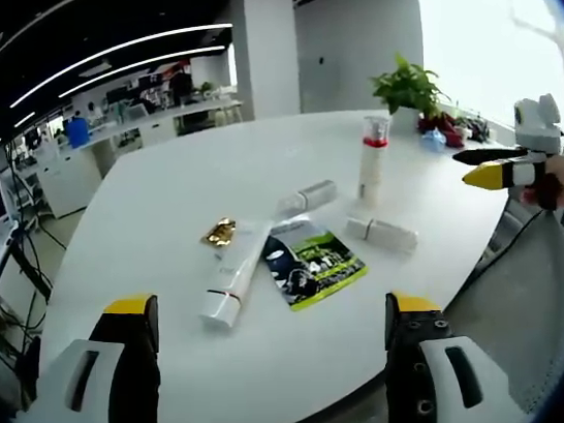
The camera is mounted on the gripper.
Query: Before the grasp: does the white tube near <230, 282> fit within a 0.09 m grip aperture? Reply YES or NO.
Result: YES
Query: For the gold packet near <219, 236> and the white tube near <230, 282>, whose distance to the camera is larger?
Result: the gold packet
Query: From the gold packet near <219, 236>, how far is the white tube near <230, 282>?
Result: approx. 12.7 cm
